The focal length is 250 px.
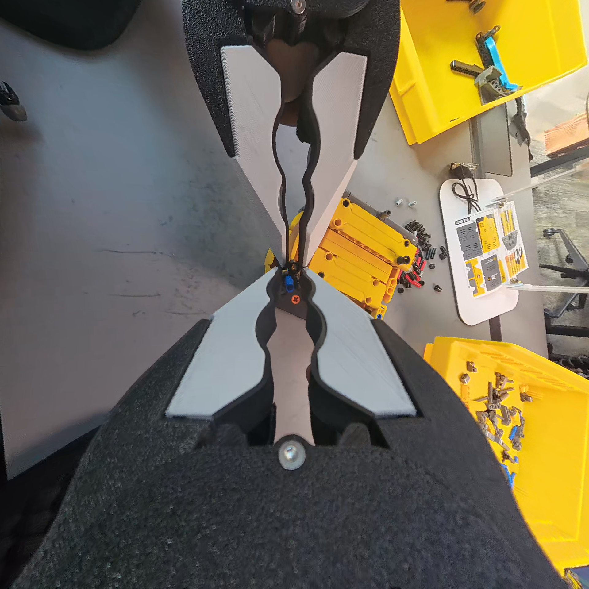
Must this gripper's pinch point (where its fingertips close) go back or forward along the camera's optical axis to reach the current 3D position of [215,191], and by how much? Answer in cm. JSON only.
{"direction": "forward", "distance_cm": 8.7}

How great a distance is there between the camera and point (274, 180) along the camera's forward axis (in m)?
0.125

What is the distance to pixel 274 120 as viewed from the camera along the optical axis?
115 mm

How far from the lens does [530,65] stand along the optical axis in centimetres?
39.2

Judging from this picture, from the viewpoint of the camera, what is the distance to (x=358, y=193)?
310 millimetres

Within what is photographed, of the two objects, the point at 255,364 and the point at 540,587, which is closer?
the point at 540,587

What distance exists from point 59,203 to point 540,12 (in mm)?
663

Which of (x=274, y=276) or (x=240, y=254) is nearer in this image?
(x=274, y=276)

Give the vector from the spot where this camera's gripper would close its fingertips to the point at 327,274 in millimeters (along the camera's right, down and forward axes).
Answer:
(26, -1, 40)

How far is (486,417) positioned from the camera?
0.376 metres

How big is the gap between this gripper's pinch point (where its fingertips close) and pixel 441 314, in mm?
305

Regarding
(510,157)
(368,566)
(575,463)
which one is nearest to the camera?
(368,566)

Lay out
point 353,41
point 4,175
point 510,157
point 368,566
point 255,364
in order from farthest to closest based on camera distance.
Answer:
point 510,157 → point 4,175 → point 353,41 → point 255,364 → point 368,566

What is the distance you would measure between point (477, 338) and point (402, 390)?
1.381 feet

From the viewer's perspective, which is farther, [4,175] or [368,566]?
[4,175]

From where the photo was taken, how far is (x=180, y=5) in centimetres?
23.3

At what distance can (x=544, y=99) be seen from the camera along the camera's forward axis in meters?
1.882

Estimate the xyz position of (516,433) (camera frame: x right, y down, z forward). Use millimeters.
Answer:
(372, 232, 414)

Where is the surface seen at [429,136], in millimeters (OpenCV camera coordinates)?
(166, -195, 305)

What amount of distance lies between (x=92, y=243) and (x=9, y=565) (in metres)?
0.219

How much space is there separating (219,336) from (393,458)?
62 millimetres

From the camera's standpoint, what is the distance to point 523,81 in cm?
40.6

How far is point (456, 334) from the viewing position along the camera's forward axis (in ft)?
1.231

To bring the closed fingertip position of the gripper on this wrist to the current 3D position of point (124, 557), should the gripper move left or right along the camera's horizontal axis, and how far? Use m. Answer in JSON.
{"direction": "left", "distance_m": 0.027}

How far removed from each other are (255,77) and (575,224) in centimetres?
314.6

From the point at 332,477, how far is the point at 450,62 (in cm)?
55.4

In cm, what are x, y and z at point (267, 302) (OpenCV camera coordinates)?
(-1.1, 0.4, 10.3)
